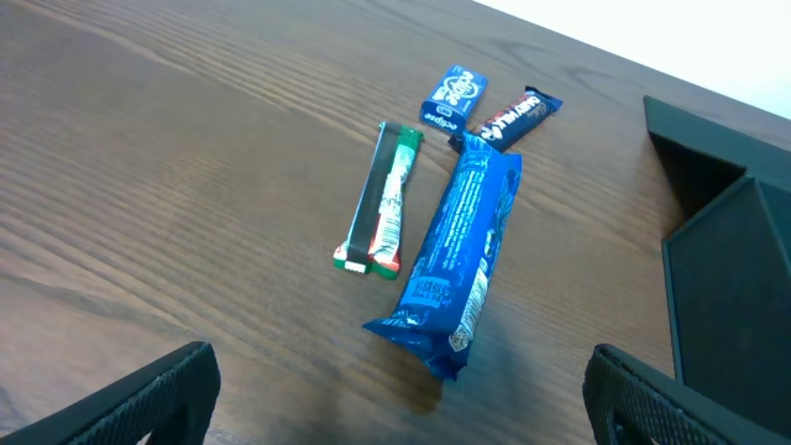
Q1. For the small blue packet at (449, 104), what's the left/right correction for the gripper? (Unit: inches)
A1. 1.7 to the right

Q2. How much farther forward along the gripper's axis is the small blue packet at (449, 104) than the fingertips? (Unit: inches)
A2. 10.8

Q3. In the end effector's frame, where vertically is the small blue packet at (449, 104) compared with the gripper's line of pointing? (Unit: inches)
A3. 0.5 up

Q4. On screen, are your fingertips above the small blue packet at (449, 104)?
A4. no

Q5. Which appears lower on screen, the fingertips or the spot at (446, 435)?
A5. the spot at (446, 435)

